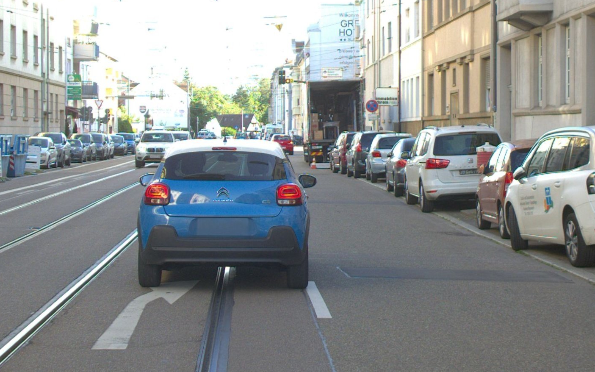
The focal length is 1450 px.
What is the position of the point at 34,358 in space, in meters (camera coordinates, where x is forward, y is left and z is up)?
(10.07, 1.83, -1.19)

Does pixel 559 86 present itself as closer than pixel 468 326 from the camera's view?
No

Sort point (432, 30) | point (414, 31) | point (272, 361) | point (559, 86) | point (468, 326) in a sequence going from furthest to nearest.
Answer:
1. point (414, 31)
2. point (432, 30)
3. point (559, 86)
4. point (468, 326)
5. point (272, 361)

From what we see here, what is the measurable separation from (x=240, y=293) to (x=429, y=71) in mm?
50316

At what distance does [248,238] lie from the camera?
13522 millimetres

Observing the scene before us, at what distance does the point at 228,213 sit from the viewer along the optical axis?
13.5 meters

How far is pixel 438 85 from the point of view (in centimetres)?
6114

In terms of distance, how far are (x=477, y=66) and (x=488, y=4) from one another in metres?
3.07

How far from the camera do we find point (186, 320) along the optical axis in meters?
12.0

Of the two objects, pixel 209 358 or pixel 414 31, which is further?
pixel 414 31

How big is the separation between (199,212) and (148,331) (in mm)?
2337

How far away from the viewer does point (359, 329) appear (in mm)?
11773

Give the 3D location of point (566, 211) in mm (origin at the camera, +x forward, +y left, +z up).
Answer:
(17904, -3307, -304)

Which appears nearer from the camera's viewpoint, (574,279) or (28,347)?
(28,347)

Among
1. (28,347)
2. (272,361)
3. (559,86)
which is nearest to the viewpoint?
(272,361)

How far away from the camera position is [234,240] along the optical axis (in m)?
13.5

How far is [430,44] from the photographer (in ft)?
209

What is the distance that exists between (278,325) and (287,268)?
6.26 feet

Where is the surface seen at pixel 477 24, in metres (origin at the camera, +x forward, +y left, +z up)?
(49.39, -6.13, 5.45)

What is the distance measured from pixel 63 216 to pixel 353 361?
17032 mm

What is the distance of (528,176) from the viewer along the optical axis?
19.3 m

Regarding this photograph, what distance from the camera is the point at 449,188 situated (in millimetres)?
29046

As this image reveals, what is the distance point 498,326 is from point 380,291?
264cm
